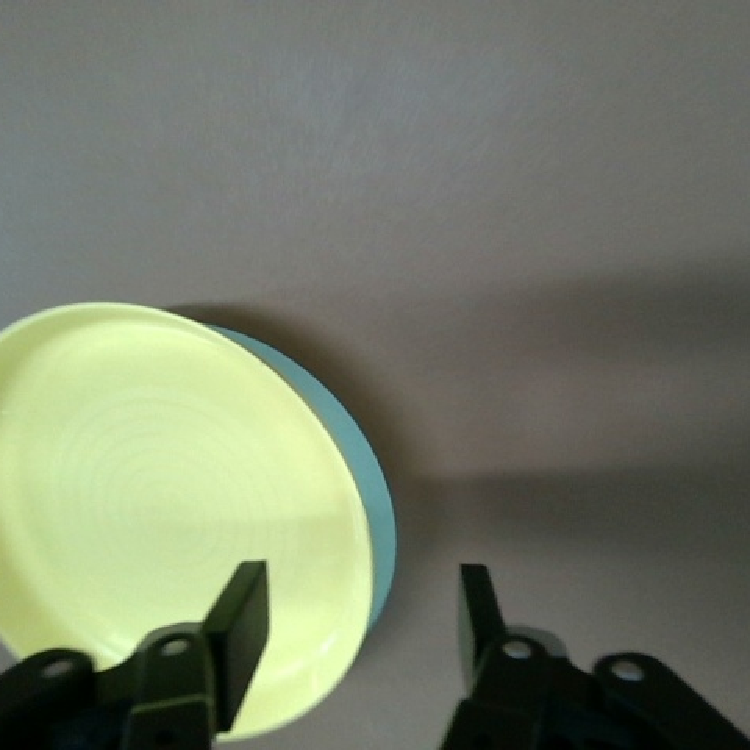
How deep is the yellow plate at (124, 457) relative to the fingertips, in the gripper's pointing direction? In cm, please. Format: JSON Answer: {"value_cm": 10.3}
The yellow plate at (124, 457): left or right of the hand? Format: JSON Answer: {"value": "left"}
